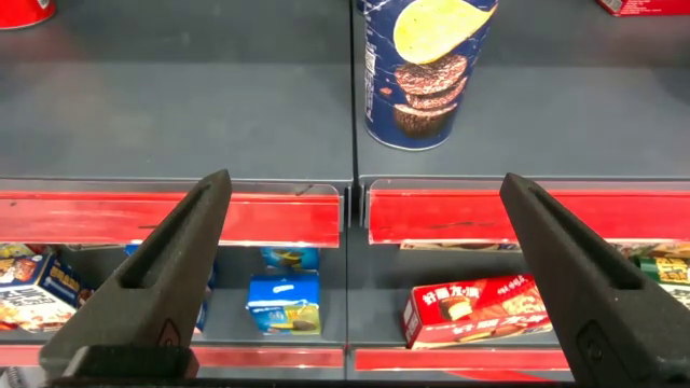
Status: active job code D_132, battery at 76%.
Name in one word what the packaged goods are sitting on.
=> Shelves
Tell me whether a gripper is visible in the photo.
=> Yes, a gripper's two dark fingers are visible.
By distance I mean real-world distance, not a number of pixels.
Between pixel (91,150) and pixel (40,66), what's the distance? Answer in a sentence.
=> distance from pixel (91,150) to pixel (40,66) is roughly 15.3 centimetres
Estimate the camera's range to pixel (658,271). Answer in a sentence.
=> Pixel (658,271) lies at roughly 48.1 centimetres from the camera.
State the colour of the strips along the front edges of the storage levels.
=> The strips along the front edges are red.
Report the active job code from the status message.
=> The active job code is D_132.
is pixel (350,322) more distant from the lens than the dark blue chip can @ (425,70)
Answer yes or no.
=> Yes
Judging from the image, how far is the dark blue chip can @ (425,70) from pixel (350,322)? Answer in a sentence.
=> The dark blue chip can @ (425,70) and pixel (350,322) are 47.0 centimetres apart.
